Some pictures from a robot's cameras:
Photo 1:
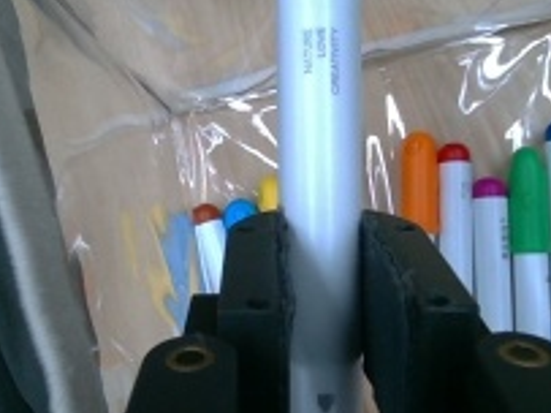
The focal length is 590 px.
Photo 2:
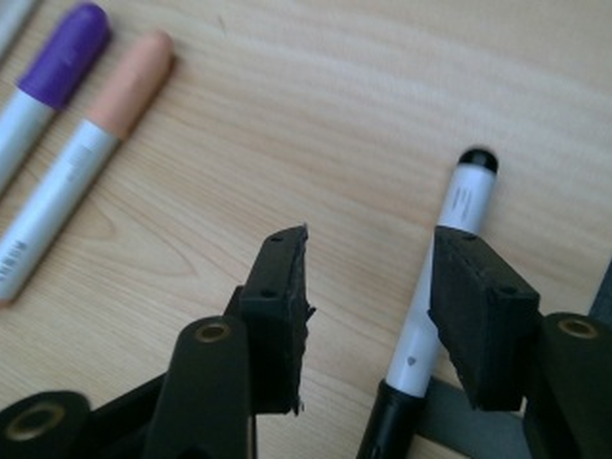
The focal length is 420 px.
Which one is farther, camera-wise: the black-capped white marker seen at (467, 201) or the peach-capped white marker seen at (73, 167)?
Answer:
The peach-capped white marker.
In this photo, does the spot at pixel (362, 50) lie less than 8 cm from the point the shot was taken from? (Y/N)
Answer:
N.
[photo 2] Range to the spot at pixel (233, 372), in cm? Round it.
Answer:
6 cm.
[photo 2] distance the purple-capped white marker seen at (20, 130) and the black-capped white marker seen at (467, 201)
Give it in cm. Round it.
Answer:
18 cm.
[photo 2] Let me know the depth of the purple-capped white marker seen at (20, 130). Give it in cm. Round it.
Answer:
18 cm.
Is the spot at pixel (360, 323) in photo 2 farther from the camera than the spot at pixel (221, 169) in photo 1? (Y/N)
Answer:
N.
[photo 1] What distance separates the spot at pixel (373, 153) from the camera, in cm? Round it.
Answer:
28 cm.
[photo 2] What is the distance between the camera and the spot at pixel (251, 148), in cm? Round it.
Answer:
17 cm.
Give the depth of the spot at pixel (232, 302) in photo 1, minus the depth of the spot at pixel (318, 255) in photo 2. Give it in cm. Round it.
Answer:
-9 cm.
